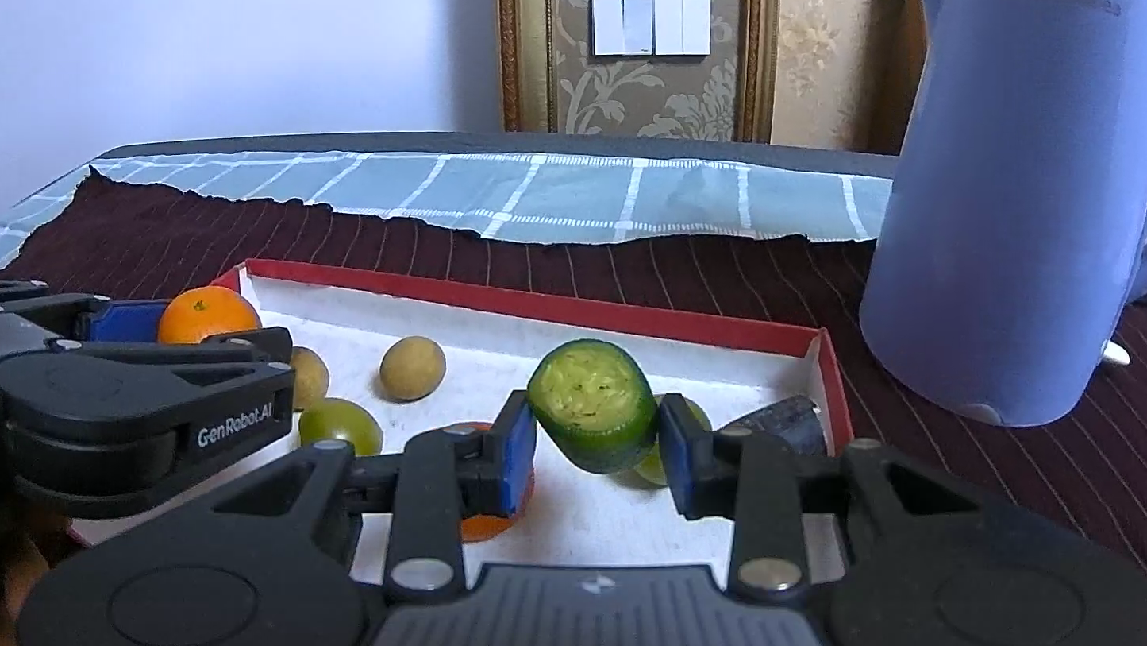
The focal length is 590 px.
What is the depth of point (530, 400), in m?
0.136
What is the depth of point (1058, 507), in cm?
17.9
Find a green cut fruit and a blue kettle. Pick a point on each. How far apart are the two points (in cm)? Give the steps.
Green cut fruit: at (590, 396), depth ~ 13.3 cm
Blue kettle: at (1014, 249), depth ~ 20.9 cm
Offset across the image ~ 18.4 cm
Depth offset = 20.9 - 13.3 = 7.6 cm
Distance = sqrt(offset across the image**2 + depth offset**2) = sqrt(18.4**2 + 7.6**2) = 19.9 cm
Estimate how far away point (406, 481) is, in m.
0.078
